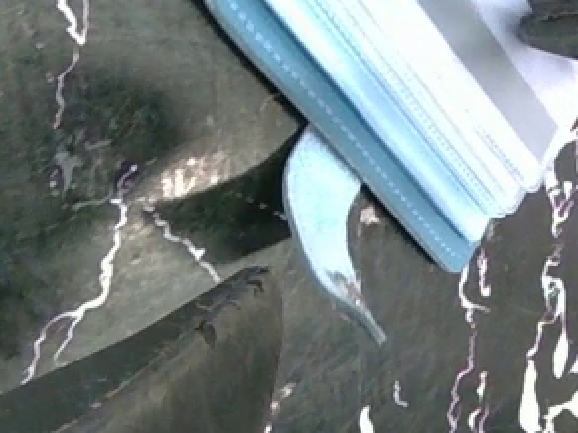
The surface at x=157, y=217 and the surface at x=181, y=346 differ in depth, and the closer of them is the surface at x=181, y=346.
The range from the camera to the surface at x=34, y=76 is 16.9 cm.
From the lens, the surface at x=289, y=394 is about 21.5 cm away.
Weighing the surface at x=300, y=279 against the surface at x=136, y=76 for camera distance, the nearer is the surface at x=136, y=76.
